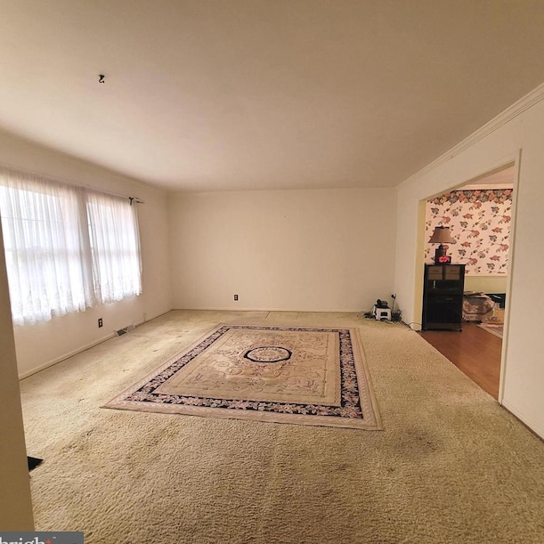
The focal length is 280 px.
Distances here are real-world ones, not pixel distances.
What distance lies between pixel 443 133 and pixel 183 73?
91.5 inches

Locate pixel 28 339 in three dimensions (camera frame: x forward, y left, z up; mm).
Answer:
(2882, 2471, -691)

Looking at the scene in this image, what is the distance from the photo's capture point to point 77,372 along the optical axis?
294cm

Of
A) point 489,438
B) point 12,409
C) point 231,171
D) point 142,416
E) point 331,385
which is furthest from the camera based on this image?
point 231,171

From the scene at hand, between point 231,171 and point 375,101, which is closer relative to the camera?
point 375,101

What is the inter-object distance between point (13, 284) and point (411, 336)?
15.2 feet

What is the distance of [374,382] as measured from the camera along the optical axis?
8.61 feet

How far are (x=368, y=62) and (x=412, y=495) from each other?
238cm

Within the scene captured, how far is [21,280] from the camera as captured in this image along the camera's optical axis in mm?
2744

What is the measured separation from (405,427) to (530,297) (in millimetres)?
1283

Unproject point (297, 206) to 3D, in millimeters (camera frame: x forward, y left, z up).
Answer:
(5408, -499, 1259)

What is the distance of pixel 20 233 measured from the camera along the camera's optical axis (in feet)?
8.95

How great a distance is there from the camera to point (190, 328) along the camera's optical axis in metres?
4.48

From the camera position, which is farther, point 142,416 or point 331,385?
point 331,385

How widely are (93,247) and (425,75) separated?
154 inches

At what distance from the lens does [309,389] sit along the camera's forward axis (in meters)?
2.52

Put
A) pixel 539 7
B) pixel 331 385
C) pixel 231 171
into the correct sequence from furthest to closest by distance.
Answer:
pixel 231 171 > pixel 331 385 > pixel 539 7

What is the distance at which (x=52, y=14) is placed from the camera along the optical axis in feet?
4.33

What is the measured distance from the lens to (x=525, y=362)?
2.01m

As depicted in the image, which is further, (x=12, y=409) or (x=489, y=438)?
(x=489, y=438)

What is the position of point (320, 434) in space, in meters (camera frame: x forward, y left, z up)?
(1.92, -0.33, -1.12)

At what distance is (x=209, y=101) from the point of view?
2067 millimetres

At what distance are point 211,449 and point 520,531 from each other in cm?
161
